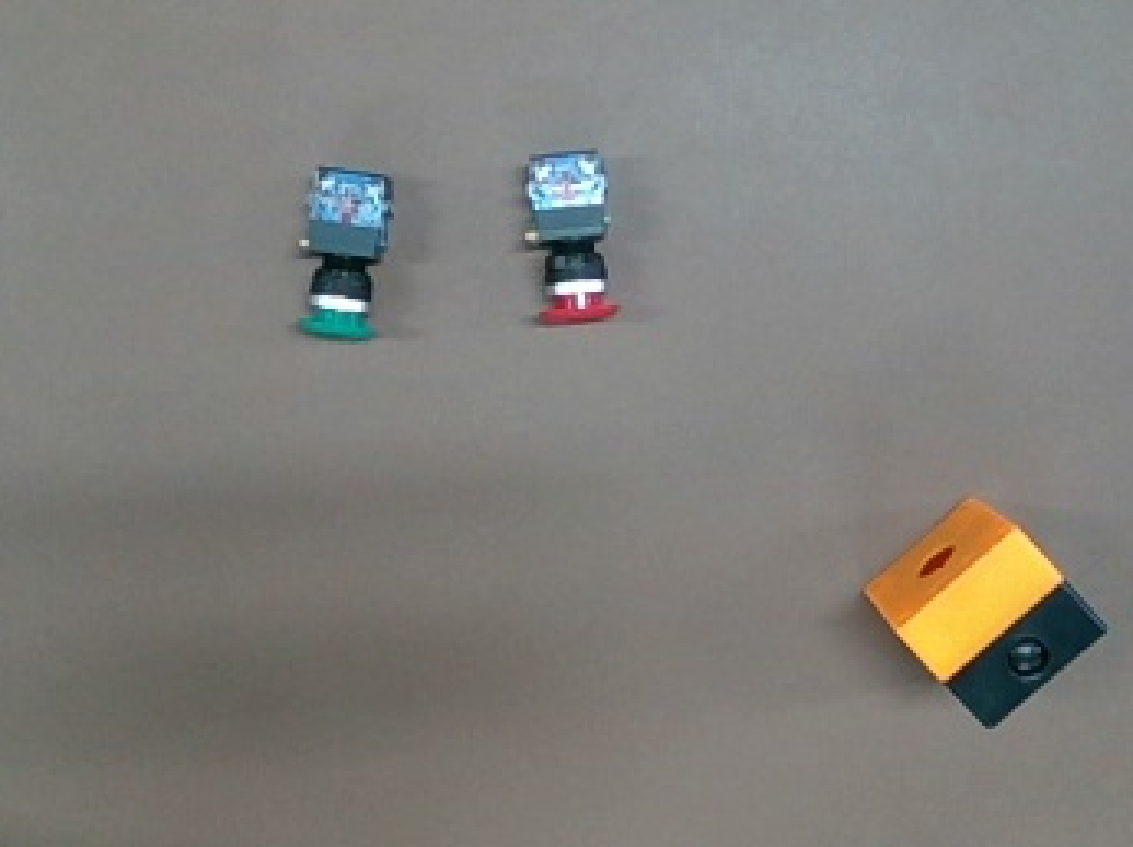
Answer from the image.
For the orange-capped switch, is its width over 5.2 cm? Reply YES or NO.
Answer:
YES.
depth from camera for the orange-capped switch
Roughly is fine.
Answer:
57 cm.
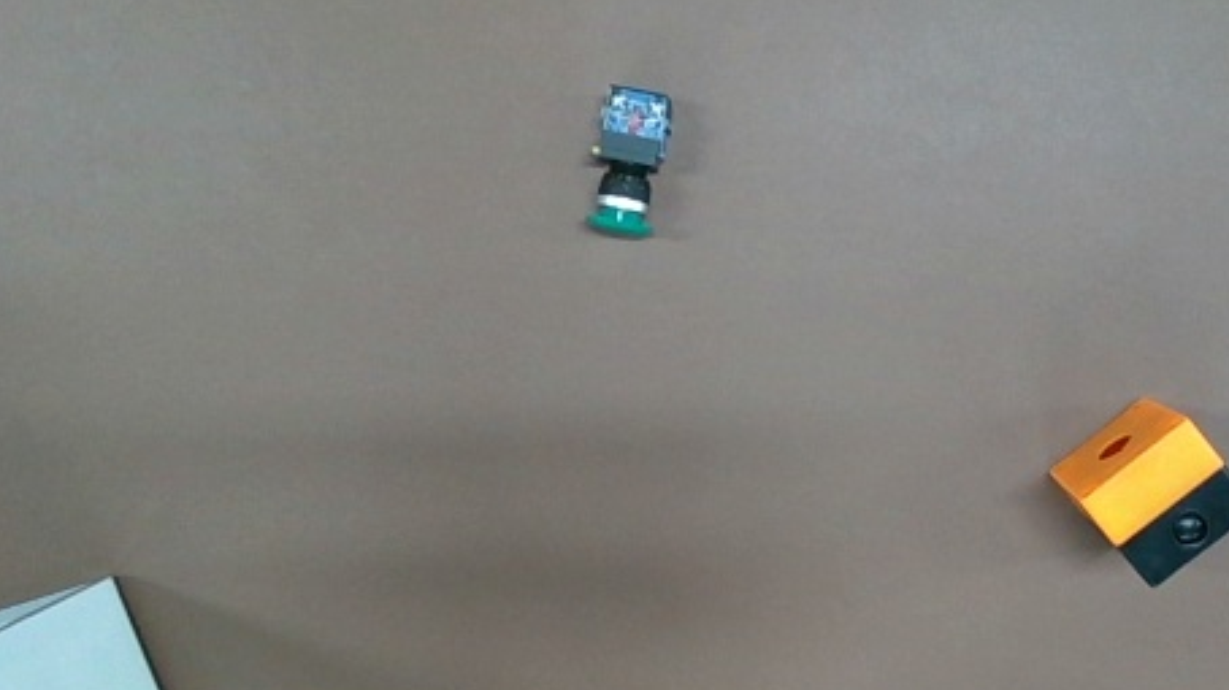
depth from camera for the orange-capped switch
Roughly is fine.
Answer:
56 cm.
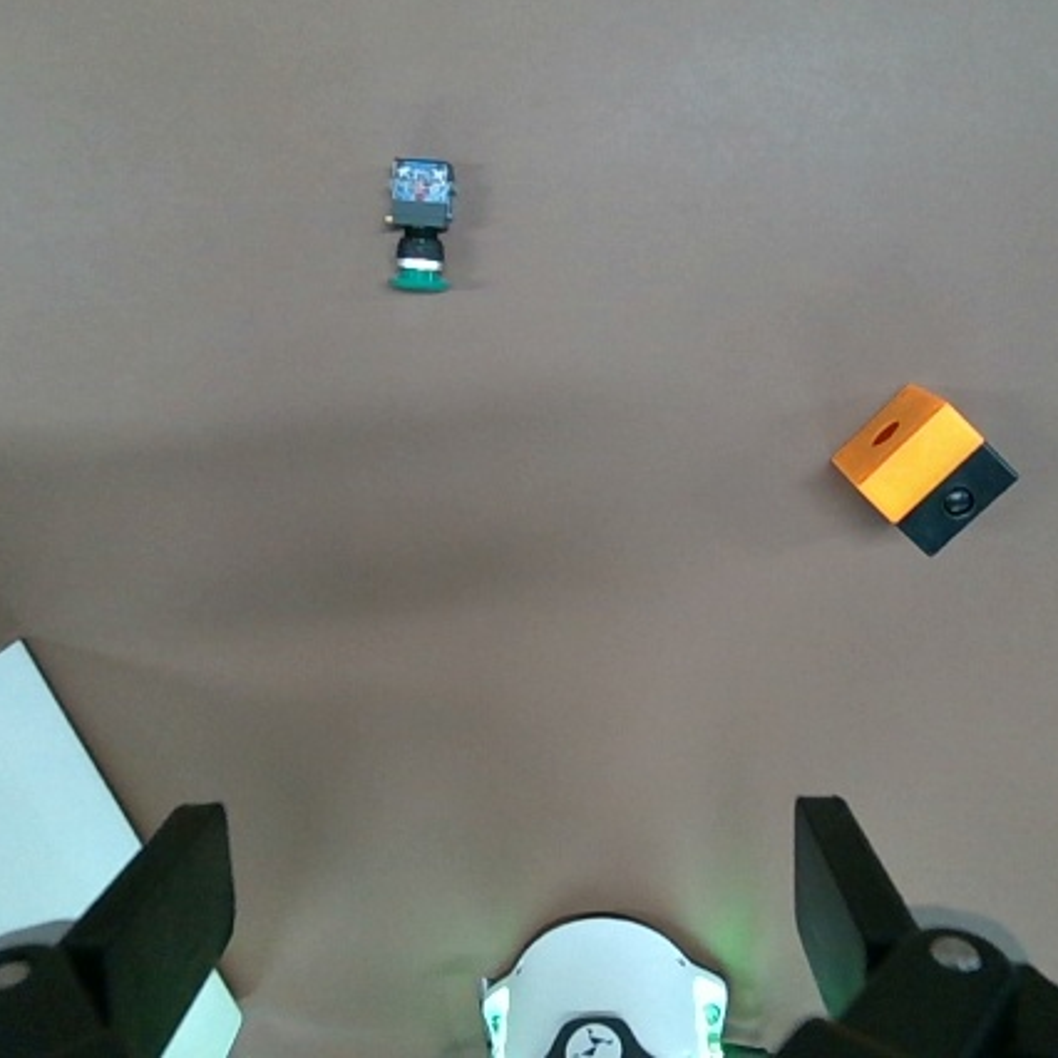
depth from camera for the orange-capped switch
Roughly is fine.
Answer:
57 cm.
